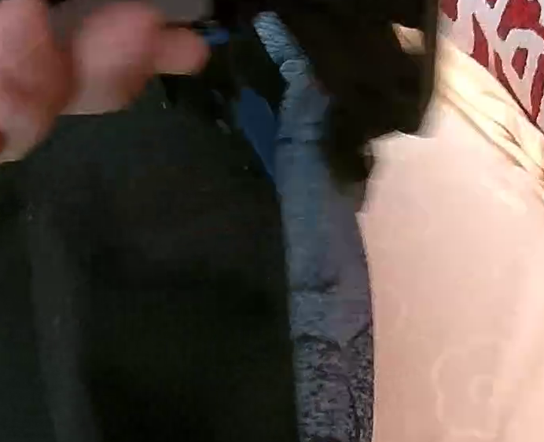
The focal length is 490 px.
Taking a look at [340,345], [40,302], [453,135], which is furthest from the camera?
[453,135]

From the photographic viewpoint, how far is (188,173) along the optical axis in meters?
0.226

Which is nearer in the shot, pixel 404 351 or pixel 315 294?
pixel 315 294

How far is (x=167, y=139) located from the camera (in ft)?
0.804

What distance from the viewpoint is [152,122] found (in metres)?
0.259

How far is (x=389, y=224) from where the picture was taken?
0.242 m

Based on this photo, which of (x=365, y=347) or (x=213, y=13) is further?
(x=365, y=347)

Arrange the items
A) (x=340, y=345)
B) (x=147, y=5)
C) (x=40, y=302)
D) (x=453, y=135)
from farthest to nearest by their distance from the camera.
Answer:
(x=453, y=135) > (x=40, y=302) > (x=340, y=345) > (x=147, y=5)

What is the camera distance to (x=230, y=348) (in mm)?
171

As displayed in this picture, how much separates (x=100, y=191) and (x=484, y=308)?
191mm

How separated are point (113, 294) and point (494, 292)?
17.3 cm

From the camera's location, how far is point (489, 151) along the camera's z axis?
0.910ft

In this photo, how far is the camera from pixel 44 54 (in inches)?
2.77

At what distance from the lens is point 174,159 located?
9.19 inches

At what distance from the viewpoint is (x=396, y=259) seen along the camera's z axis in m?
0.229

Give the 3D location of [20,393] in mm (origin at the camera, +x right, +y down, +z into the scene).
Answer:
(-103, 62, 168)

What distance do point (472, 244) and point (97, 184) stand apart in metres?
0.189

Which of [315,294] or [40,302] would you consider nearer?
[315,294]

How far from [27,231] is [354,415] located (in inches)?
7.14

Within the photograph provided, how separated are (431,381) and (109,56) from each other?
0.177 meters

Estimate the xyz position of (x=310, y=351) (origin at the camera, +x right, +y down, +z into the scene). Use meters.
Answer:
(0.010, 0.035, 0.126)

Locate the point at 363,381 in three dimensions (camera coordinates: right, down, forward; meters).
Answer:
(0.025, 0.043, 0.123)
